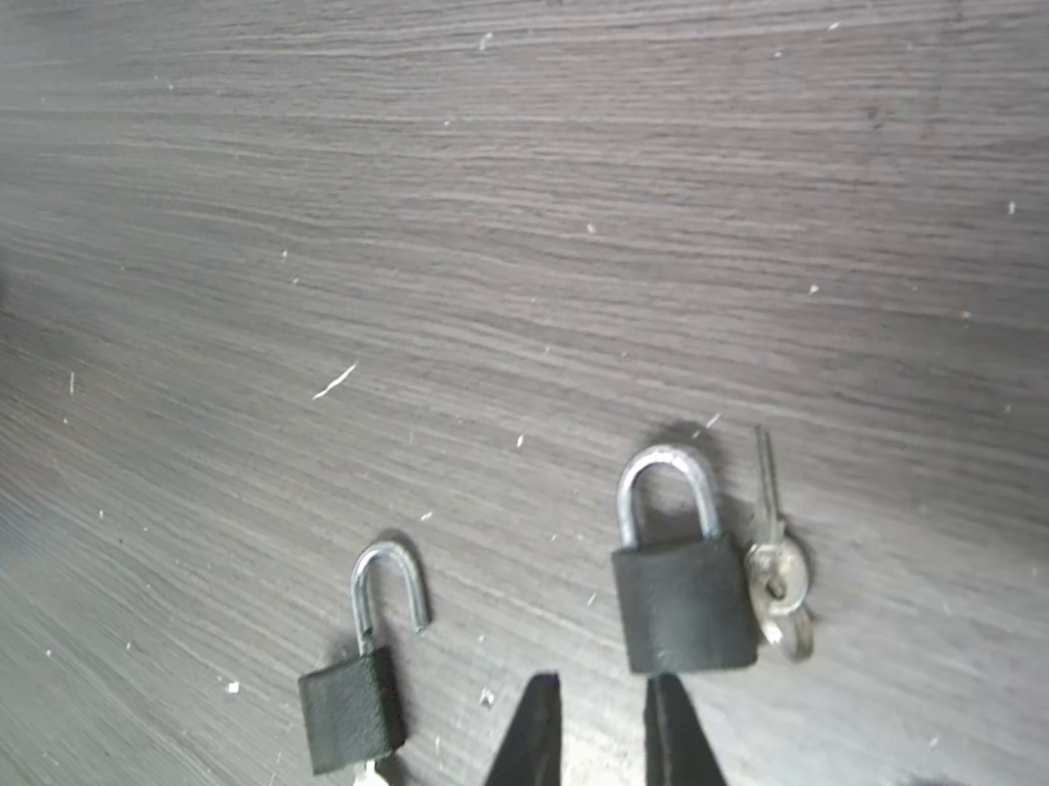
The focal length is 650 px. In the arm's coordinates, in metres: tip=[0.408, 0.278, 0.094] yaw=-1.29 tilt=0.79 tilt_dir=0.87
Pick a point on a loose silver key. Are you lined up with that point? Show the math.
Loose silver key: at (774, 570)
Going straight down, the gripper lands at: (737, 609)
Gap right in the picture ~ 0.006 m
Gap up in the picture ~ 0.008 m
Picture right, in the arm's axes = (cos(yaw), sin(yaw)) = (cos(-1.29), sin(-1.29)) = (0.277, -0.961)
Picture up, in the arm's axes = (-sin(yaw), cos(yaw)) = (0.961, 0.277)
Move = gap right * picture right + gap up * picture up = 0.006 * (0.277, -0.961) + 0.008 * (0.961, 0.277) = (0.009, -0.004) m
Goal = tip + move = (0.408, 0.278) + (0.009, -0.004) = (0.417, 0.274) m
Distance to move = sqrt(0.009**2 + (-0.004)**2) = 0.010 m
Lined up (within 0.02 m)? 0.010 < 0.02, so yes
